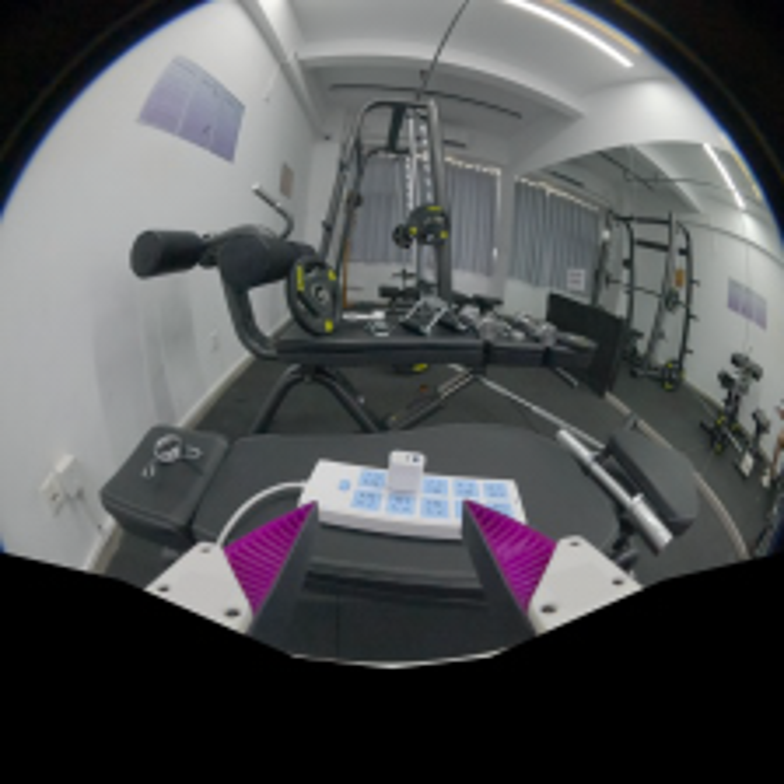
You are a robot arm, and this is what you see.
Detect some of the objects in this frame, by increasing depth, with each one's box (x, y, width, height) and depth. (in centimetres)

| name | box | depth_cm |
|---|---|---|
| white charger plug | [388, 452, 39, 42] | 37.2 |
| white power strip | [298, 462, 227, 77] | 38.6 |
| black weight bench | [130, 224, 465, 210] | 60.1 |
| black weight plate | [287, 256, 53, 80] | 87.4 |
| black weight plate | [406, 203, 46, 42] | 193.4 |
| black weight plate | [392, 224, 21, 24] | 315.2 |
| gray curtain | [350, 158, 150, 118] | 384.4 |
| gray curtain | [511, 182, 91, 116] | 416.9 |

